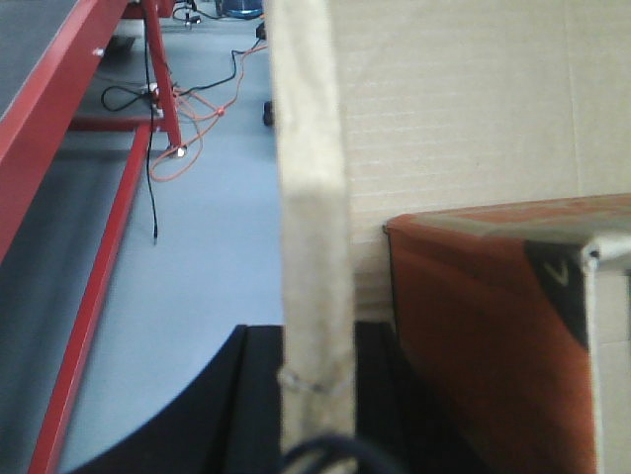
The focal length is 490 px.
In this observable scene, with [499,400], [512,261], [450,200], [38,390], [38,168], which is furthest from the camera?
[38,390]

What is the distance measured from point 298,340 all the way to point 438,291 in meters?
0.078

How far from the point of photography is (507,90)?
0.825ft

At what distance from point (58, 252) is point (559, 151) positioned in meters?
1.117

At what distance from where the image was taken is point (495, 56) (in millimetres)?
250

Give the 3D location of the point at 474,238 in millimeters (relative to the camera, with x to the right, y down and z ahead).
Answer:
(38, 0, 118)

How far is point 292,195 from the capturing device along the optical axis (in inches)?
2.77

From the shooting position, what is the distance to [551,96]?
255 mm

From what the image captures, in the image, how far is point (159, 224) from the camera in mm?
1214

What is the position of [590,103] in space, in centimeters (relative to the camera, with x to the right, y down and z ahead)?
(14.5, -7.1, 26.1)

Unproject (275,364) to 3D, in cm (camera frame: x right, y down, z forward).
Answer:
(-0.8, 2.4, 9.5)

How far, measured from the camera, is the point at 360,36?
246 millimetres

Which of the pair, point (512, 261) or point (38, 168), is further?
point (38, 168)

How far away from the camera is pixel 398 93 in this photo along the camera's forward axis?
0.803 feet

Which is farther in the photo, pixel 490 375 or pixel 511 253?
pixel 490 375

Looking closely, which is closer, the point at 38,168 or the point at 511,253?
the point at 511,253

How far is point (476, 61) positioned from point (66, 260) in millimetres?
1084

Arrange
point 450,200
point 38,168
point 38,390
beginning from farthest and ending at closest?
point 38,390
point 38,168
point 450,200

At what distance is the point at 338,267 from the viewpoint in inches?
2.80

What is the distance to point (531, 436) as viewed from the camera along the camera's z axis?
0.138m

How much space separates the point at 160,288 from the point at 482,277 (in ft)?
3.526

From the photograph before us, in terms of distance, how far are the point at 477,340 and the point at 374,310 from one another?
0.439ft
